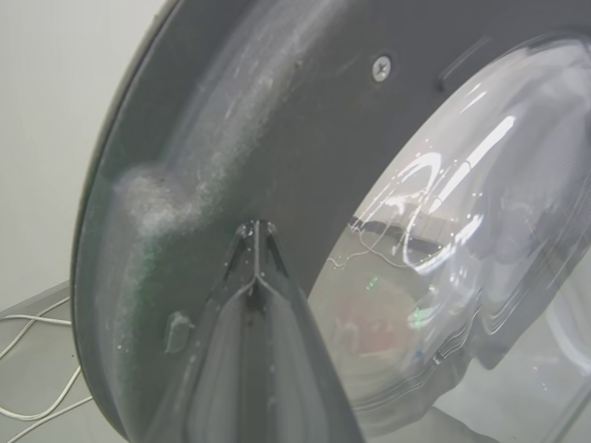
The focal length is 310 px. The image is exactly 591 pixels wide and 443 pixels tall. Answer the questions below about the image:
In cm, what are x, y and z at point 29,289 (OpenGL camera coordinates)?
(-69.4, -18.1, -74.0)

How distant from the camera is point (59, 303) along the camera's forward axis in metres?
0.791

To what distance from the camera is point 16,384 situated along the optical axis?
596 mm

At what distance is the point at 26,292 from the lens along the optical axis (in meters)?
0.738

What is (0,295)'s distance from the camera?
0.697 meters

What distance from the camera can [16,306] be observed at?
0.737m

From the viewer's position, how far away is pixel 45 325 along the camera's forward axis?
0.737 meters

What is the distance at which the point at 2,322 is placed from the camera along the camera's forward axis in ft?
2.382

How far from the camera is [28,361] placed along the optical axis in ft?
2.117

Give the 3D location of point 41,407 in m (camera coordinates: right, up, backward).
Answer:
(-0.502, -0.372, -0.561)

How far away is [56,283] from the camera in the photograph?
78.3cm
